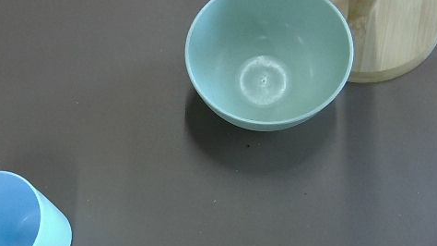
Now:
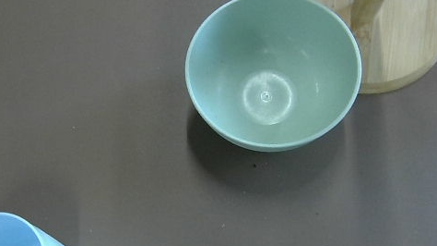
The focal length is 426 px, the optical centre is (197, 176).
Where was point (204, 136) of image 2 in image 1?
[201, 116]
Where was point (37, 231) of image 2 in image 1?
[36, 192]
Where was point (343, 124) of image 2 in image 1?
[335, 110]
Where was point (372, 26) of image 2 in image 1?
[368, 18]
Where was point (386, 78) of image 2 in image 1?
[379, 67]
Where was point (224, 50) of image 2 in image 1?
[224, 34]
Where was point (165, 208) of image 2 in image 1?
[160, 182]
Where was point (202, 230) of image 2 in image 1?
[194, 205]
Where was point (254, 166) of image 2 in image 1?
[248, 146]
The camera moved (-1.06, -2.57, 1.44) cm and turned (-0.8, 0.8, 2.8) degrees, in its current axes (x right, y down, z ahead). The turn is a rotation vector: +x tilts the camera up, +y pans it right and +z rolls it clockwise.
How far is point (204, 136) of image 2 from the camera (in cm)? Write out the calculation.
Match in image 1: (201, 116)
Lens distortion: small
Corrected for the turn = (201, 116) rotated by (0.8, -0.8, -2.8) degrees = (192, 110)
Shift in y = 110 - 136 = -26 px
Pixels from centre = 110 - 176 = -66 px
Depth = (focal length * move down - pixels from centre * move ahead) / shift = (426 * (-2.57) - (-66) * 1.44) / (-26) = (-1094.82 - (-95.04)) / (-26) = -999.78 / (-26) = 38.5 cm
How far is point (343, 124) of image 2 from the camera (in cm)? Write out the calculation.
Match in image 1: (335, 110)
Lens distortion: small
Corrected for the turn = (335, 110) rotated by (0.8, -0.8, -2.8) degrees = (325, 98)
Shift in y = 98 - 124 = -26 px
Pixels from centre = 98 - 176 = -78 px
Depth = (focal length * move down - pixels from centre * move ahead) / shift = (426 * (-2.57) - (-78) * 1.44) / (-26) = (-1094.82 - (-112.32)) / (-26) = -982.5 / (-26) = 37.8 cm
